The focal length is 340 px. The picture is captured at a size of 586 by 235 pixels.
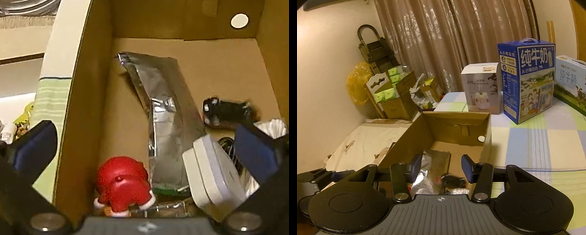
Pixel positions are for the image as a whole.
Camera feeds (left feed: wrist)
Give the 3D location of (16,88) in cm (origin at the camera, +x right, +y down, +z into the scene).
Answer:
(-28.7, -5.6, 71.2)

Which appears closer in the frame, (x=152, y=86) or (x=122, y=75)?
(x=152, y=86)

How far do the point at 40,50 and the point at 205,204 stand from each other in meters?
0.70

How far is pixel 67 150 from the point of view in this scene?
0.715ft

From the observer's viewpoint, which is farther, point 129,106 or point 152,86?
point 129,106

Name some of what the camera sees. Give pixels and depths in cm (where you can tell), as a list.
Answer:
- open cardboard box (85, 75)
- white adapter (213, 180): 24.2 cm
- red figurine (122, 185): 26.4 cm
- silver foil pouch (163, 102): 31.5 cm
- dark toy car (224, 113): 33.7 cm

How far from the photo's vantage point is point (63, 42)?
0.46m

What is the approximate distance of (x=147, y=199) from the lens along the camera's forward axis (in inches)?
10.42

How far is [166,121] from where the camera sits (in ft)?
1.00

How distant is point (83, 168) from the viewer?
263 mm

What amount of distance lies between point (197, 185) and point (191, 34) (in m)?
0.25

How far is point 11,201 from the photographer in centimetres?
7.2

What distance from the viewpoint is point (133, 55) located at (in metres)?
0.36

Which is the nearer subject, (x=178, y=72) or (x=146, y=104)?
(x=146, y=104)

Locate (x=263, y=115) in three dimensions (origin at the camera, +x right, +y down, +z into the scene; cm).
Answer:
(13.9, 0.2, 37.5)

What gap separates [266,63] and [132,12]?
18.9 cm

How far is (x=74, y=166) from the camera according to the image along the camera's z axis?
23.3 centimetres

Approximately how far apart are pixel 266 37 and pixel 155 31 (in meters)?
0.15
